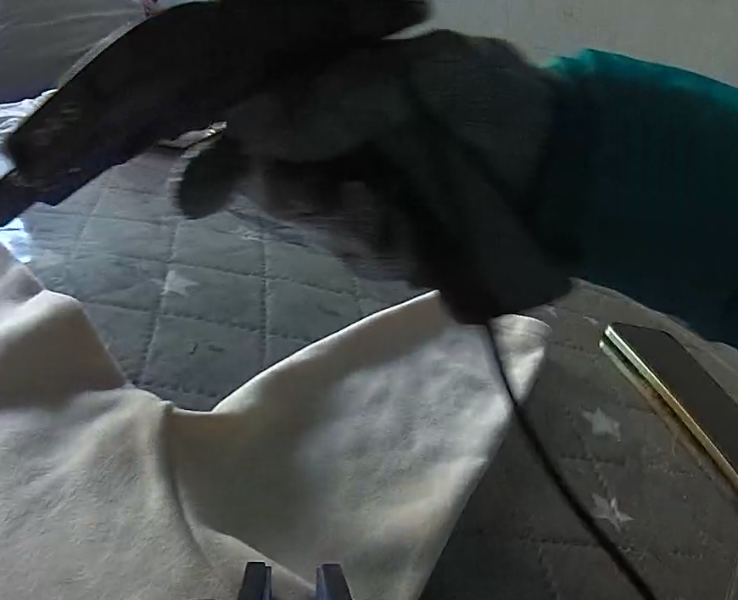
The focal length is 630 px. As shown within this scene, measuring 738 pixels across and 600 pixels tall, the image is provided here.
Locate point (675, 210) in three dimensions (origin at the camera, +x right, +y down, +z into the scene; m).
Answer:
(0.104, -0.034, 0.195)

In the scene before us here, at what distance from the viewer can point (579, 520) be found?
0.243 m

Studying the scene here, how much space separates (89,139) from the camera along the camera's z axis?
17.4 cm

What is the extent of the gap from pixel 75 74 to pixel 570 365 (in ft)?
0.996

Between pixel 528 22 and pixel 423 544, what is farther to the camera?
pixel 528 22

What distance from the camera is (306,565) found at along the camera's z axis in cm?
17.8

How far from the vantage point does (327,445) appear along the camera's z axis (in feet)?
0.752

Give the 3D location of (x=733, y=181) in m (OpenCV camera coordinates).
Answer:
(0.125, -0.046, 0.189)

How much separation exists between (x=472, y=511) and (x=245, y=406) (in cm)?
9.5

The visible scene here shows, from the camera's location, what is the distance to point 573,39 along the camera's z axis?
59.35 inches

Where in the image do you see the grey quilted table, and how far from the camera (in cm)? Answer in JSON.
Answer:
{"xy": [204, 287], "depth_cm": 31.9}

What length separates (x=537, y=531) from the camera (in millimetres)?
229

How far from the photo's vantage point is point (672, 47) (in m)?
1.373

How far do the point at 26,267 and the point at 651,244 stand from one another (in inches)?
10.41

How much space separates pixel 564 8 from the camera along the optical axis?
58.91 inches

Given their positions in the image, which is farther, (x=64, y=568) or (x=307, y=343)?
(x=307, y=343)

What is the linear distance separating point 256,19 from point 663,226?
0.470ft

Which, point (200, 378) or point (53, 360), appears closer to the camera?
point (53, 360)

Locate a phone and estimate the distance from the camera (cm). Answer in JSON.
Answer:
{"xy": [696, 406], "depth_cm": 35.4}
